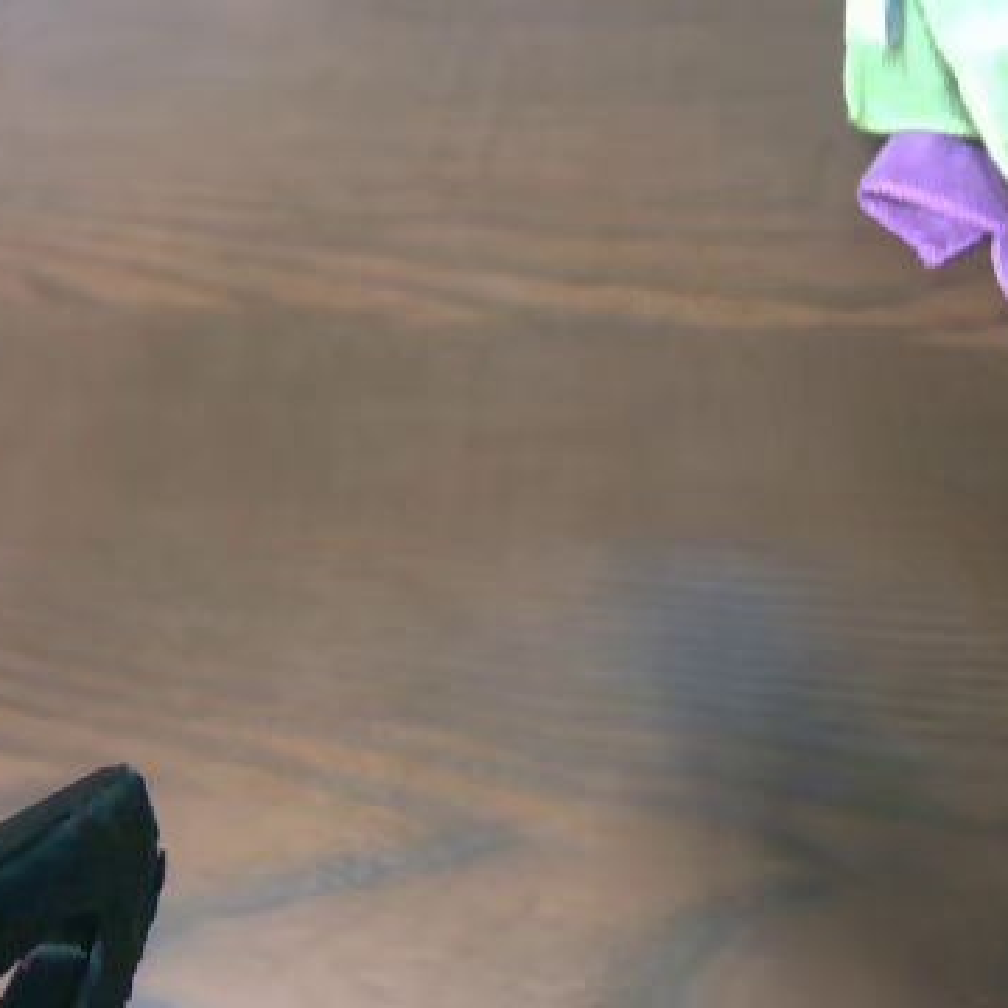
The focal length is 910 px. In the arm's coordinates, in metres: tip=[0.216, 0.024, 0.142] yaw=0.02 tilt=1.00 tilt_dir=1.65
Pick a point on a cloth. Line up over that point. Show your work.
Cloth: at (936, 194)
Spot straight below the gripper: (633, 978)
Error right in the image ≈ 0.117 m
Error up in the image ≈ 0.249 m
Image right, in the arm's axes = (cos(yaw), sin(yaw)) = (cos(0.02), sin(0.02)) = (1.000, 0.020)
Image up, in the arm's axes = (-sin(yaw), cos(yaw)) = (-0.020, 1.000)
Move = error right · image right + error up · image up = 0.117 · (1.000, 0.020) + 0.249 · (-0.020, 1.000) = (0.112, 0.251) m
New position = tip + move = (0.216, 0.024) + (0.112, 0.251) = (0.328, 0.275) m
Length of the move = √(0.112² + 0.251²) = 0.275 m
Lined up before moving (within 0.02 m)? 0.275 ≥ 0.02, so no
